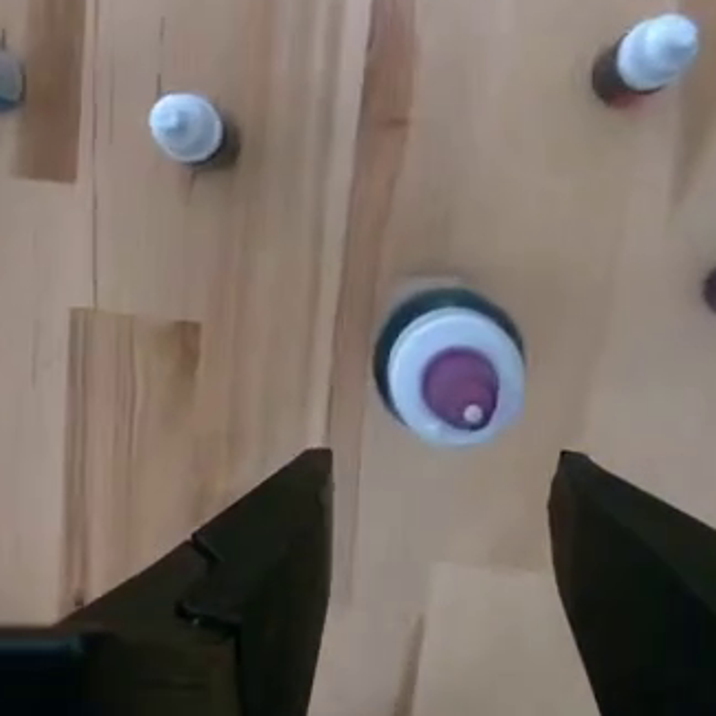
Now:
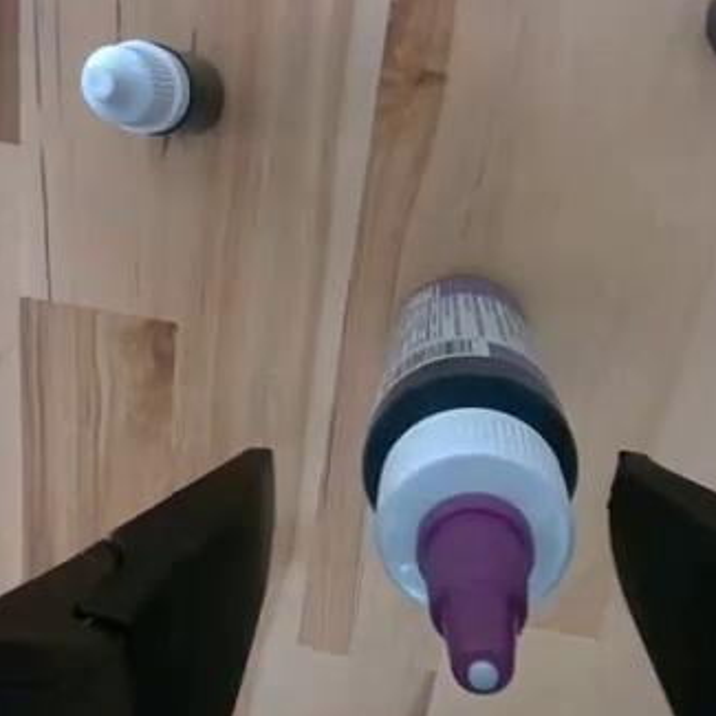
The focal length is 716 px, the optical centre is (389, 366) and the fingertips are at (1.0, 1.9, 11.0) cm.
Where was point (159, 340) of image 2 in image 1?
[186, 338]
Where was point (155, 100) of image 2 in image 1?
[203, 133]
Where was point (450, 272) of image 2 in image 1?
[420, 271]
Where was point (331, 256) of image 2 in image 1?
[325, 262]
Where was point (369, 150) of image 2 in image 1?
[352, 177]
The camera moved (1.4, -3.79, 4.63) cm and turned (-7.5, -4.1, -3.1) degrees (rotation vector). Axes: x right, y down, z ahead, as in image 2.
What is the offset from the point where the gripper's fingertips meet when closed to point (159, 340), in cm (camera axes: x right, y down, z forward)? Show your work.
Match in image 1: (186, 338)
Lens distortion: small
With the camera's turn undone = (186, 338) rotated by (7.5, 4.1, 3.1) degrees = (242, 235)
Parallax in y = 235 - 340 = -105 px
Pixels from centre = 235 - 366 = -131 px
Depth = (focal length × move down - pixels from centre × move ahead) / parallax = (716 × (-3.79) - (-131) × 4.63) / (-105) = (-2713.64 - (-606.53)) / (-105) = -2107.11 / (-105) = 20.1 cm
Right of the camera = (x - centre x) × depth / focal length = (159 - 389) × 20.1 / 716 = -6.5 cm
Down from the camera = (y - centre y) × depth / focal length = (340 - 366) × 20.1 / 716 = -0.7 cm
From the fingertips = (right, down, depth) - fingertips = (-6.5, -0.7, 20.1) - (1.0, 1.9, 11.0) = (-7.5, -2.6, 9.1) cm
Between the fingers? no
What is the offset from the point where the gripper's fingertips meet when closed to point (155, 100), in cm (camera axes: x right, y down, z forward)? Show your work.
Match in image 1: (203, 133)
Lens distortion: small
With the camera's turn undone = (203, 133) rotated by (7.5, 4.1, 3.1) degrees = (264, 20)
Parallax in x = 264 - 155 = 109 px
Pixels from centre = 264 - 389 = -125 px
Depth = (focal length × move right - pixels from centre × move ahead) / parallax = (716 × 1.4 - (-125) × 4.63) / 109 = (1002.4 - (-578.75)) / 109 = 1581.15 / 109 = 14.5 cm
Right of the camera = (x - centre x) × depth / focal length = (155 - 389) × 14.5 / 716 = -4.7 cm
Down from the camera = (y - centre y) × depth / focal length = (100 - 366) × 14.5 / 716 = -5.4 cm
From the fingertips = (right, down, depth) - fingertips = (-4.7, -5.4, 14.5) - (1.0, 1.9, 11.0) = (-5.7, -7.3, 3.5) cm
Between the fingers? no
